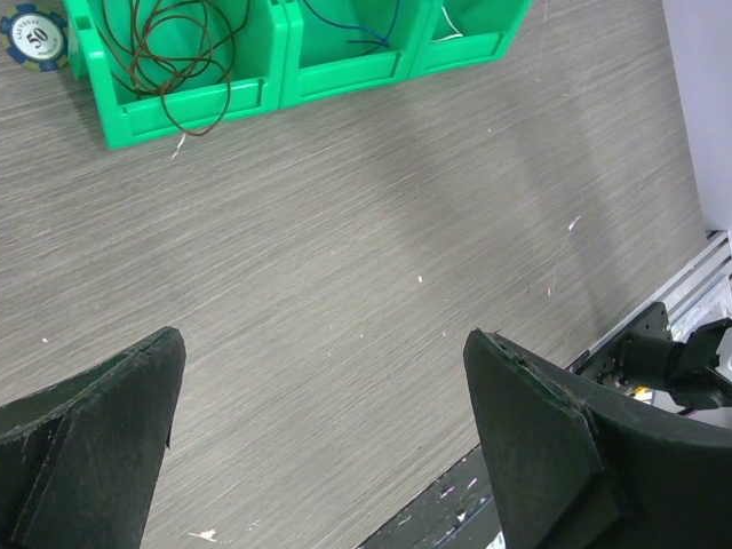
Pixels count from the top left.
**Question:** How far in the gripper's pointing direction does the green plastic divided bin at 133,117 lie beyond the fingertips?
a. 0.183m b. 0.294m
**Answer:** a.

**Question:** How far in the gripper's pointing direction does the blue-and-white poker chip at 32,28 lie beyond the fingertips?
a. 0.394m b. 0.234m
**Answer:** b.

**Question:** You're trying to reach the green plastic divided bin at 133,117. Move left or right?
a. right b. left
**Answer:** b.

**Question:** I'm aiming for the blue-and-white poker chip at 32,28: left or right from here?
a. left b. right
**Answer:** a.

